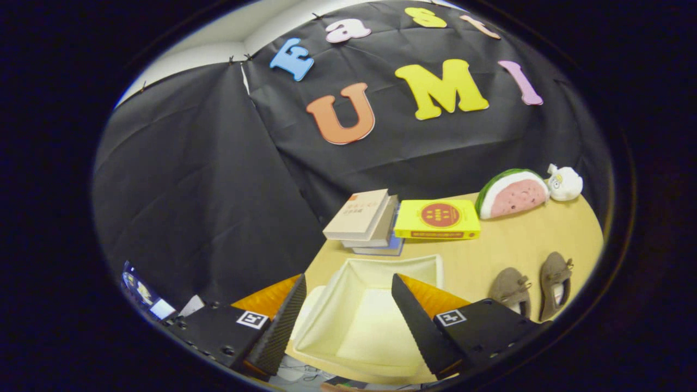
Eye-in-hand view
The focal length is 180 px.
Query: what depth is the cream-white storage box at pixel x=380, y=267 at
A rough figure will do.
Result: Around 319 mm
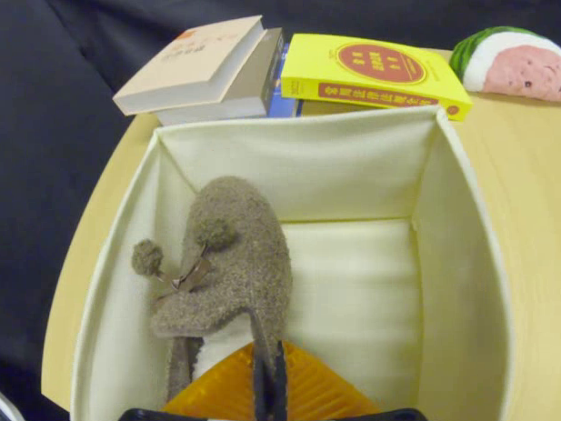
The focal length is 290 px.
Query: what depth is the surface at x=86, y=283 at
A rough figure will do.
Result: Around 290 mm
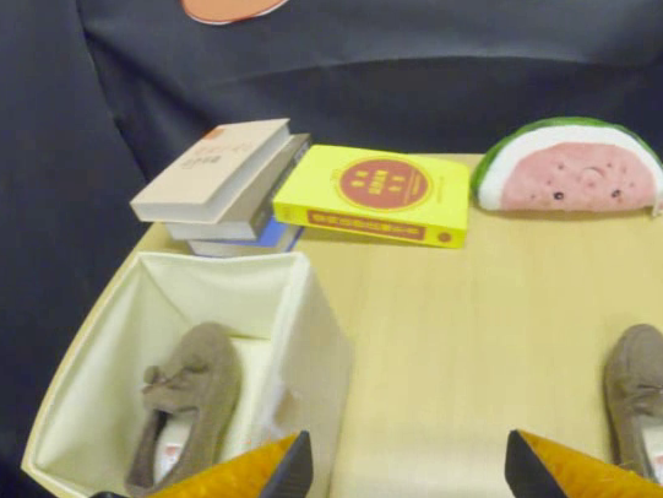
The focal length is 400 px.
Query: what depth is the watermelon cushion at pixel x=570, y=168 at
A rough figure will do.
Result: Around 459 mm
